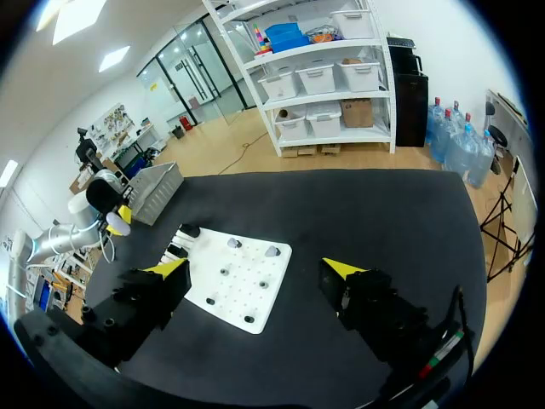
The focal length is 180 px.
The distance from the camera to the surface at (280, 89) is 1.3 m.
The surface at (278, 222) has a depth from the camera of 0.3 m.
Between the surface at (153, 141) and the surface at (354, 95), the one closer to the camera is the surface at (354, 95).
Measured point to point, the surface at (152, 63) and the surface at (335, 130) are 4.5 m apart.
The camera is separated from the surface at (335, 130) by 1.4 m.
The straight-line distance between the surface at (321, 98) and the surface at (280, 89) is 0.3 m.
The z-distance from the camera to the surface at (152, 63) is 2.9 m.
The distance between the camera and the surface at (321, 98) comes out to 1.2 m.
